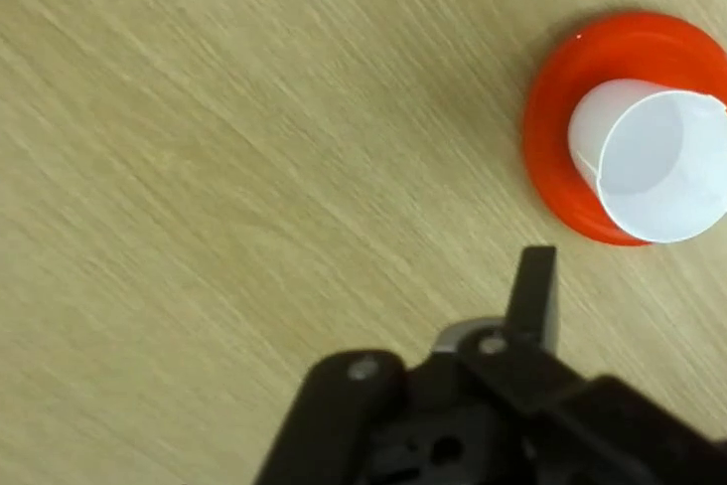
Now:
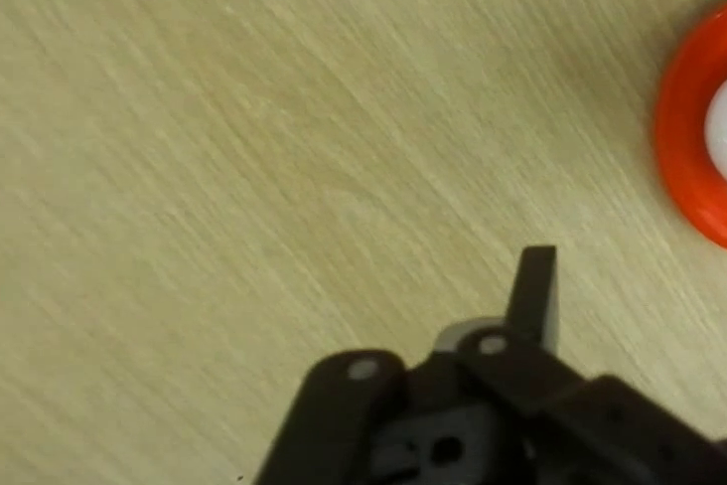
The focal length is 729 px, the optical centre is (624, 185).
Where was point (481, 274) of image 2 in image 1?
[383, 285]
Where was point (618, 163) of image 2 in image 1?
[496, 177]
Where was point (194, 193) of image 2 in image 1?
[111, 241]
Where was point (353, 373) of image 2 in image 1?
on the gripper
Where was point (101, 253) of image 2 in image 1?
[30, 303]
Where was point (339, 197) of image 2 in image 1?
[247, 231]
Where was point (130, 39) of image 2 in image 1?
[35, 111]
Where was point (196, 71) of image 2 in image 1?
[100, 133]
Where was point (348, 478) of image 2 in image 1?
on the gripper
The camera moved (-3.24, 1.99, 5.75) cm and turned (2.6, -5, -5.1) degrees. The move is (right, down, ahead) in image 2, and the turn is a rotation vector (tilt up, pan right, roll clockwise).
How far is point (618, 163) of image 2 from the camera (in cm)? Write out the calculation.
In image 1: (496, 177)
Lens distortion: small
With the camera's turn undone = (496, 177) rotated by (-2.6, 5, 5.1) degrees = (560, 202)
Shift in x = 560 − 618 = -58 px
Pixels from centre = 560 − 624 = -64 px
Depth = (focal length × move right − pixels from centre × move ahead) ÷ shift = (729 × (-3.24) − (-64) × 5.75) ÷ (-58) = (-2361.96 − (-368)) ÷ (-58) = -1993.96 ÷ (-58) = 34.4 cm
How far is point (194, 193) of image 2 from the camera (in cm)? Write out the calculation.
In image 1: (111, 241)
Lens distortion: small
With the camera's turn undone = (111, 241) rotated by (-2.6, 5, 5.1) degrees = (195, 230)
Shift in y = 230 − 193 = 37 px
Pixels from centre = 230 − 185 = 45 px
Depth = (focal length × move down − pixels from centre × move ahead) ÷ shift = (729 × 1.99 − 45 × 5.75) ÷ 37 = (1450.71 − 258.75) ÷ 37 = 1191.96 ÷ 37 = 32.2 cm
